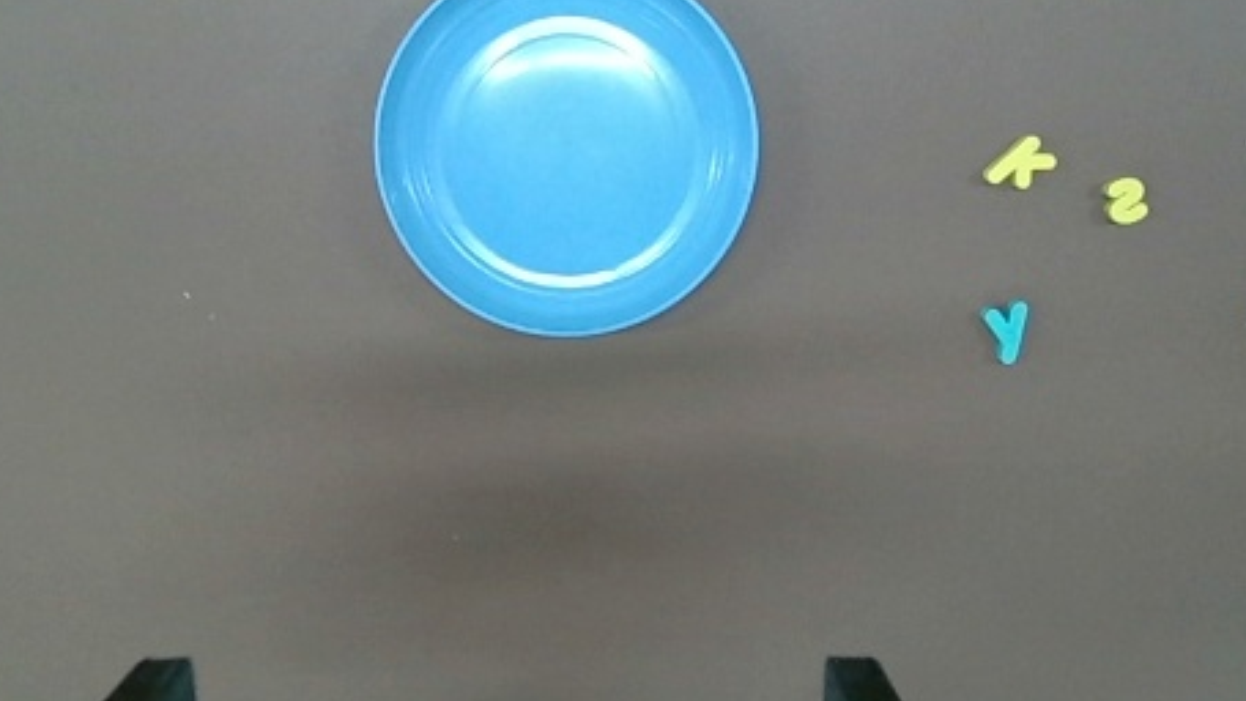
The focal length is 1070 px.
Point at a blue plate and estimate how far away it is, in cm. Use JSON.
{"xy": [568, 138], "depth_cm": 56.3}
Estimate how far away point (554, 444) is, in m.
0.60
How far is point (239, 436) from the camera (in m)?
0.60
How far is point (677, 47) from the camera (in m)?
0.55
